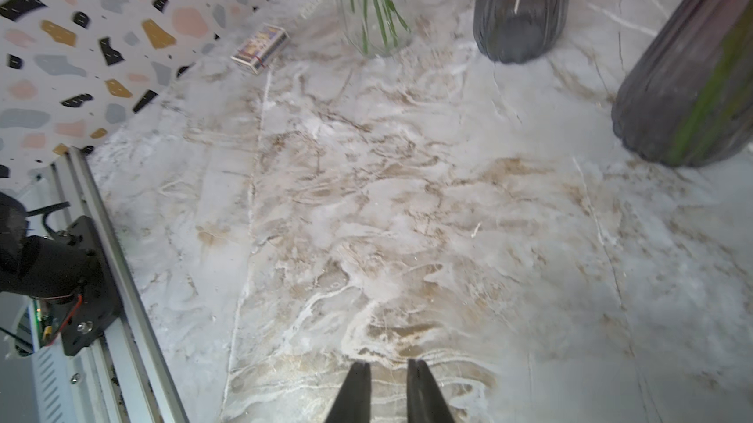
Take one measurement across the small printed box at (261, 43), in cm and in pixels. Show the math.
True span ≈ 9.0 cm
Opposite edges: (244, 66), (275, 26)
Apparent span = sqrt((275 - 244)^2 + (66 - 26)^2) = 51 px
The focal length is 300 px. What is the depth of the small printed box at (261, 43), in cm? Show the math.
Depth = focal length * true span / apparent span = 300 * 9.0 / 51 = 52.9 cm
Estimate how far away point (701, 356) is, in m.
0.20
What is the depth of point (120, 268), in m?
0.39
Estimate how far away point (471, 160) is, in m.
0.32
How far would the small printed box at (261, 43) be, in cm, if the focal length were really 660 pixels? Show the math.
Depth = focal length * true span / apparent span = 660 * 9.0 / 51 = 116.5 cm
